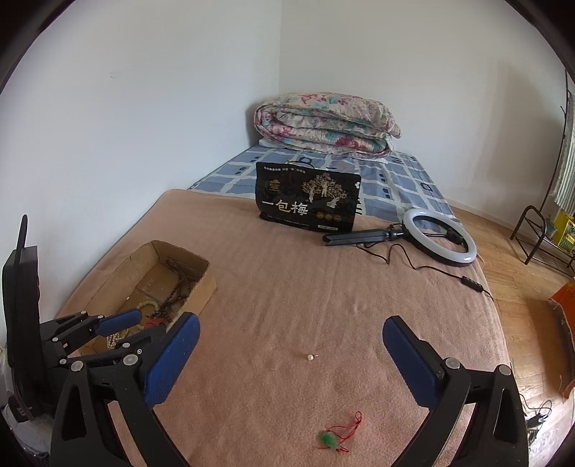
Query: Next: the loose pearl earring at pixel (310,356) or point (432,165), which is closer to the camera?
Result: The loose pearl earring at pixel (310,356)
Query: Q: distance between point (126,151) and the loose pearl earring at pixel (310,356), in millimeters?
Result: 646mm
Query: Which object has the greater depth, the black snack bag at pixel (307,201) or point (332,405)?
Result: The black snack bag at pixel (307,201)
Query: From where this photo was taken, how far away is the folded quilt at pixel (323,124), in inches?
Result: 38.5in
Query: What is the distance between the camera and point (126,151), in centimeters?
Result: 43.3cm
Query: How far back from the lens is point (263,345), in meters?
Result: 0.310m
